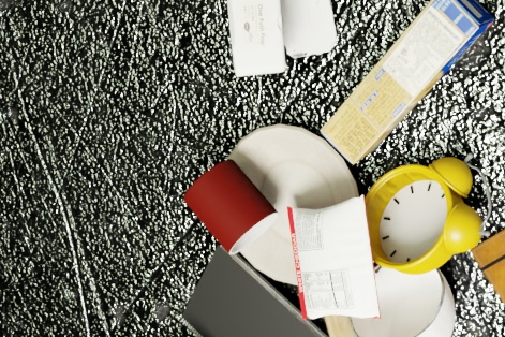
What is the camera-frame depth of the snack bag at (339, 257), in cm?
107.0
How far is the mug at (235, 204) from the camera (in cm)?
113.5
